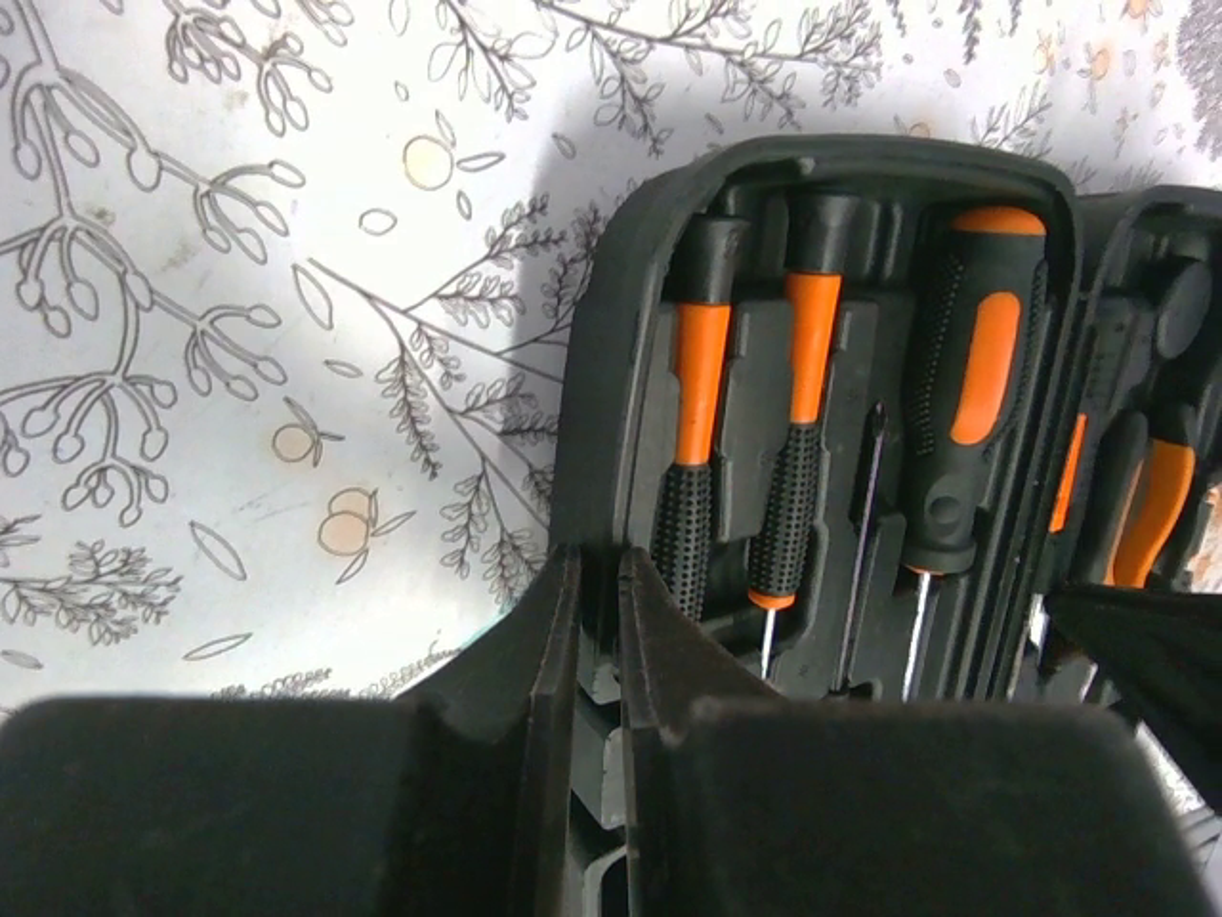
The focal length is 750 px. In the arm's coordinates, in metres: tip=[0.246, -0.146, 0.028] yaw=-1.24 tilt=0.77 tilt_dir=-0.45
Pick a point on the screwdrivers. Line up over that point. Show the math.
Screwdrivers: pixel (802, 423)
Spot straight below the gripper: (547, 525)
Gap right in the image ~ 0.048 m
Gap up in the image ~ 0.023 m
Image right, in the arm's axes = (cos(yaw), sin(yaw)) = (cos(-1.24), sin(-1.24)) = (0.325, -0.946)
Image up, in the arm's axes = (-sin(yaw), cos(yaw)) = (0.946, 0.325)
Move = gap right * image right + gap up * image up = 0.048 * (0.325, -0.946) + 0.023 * (0.946, 0.325) = (0.037, -0.038) m
New position = tip + move = (0.246, -0.146) + (0.037, -0.038) = (0.283, -0.184) m
Distance to move = sqrt(0.037**2 + (-0.038)**2) = 0.053 m
Lined up to begin with (within 0.02 m)? 0.053 >= 0.02, so no
